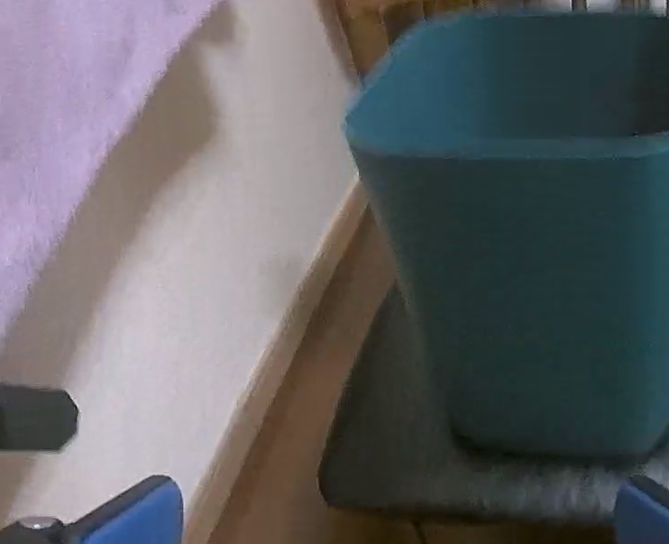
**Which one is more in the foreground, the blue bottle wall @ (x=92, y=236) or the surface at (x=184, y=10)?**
I can't spot any blue bottle wall.

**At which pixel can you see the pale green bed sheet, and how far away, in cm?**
This image doesn't seem to have a pale green bed sheet in it.

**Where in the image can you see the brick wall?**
The camera can't see the brick wall from here.

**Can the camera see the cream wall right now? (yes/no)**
Yes

